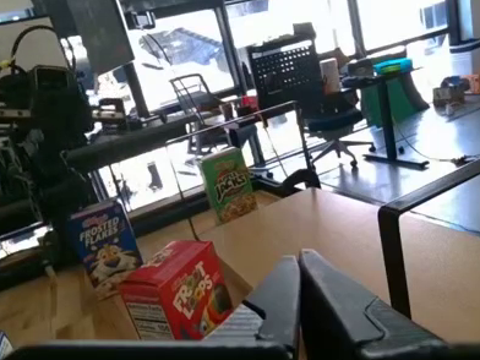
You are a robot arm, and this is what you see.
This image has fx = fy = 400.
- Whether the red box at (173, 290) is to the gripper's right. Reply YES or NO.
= NO
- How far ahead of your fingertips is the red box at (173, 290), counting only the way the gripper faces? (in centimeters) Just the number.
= 15.5
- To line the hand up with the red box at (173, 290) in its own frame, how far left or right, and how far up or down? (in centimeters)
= left: 7.6 and down: 11.2
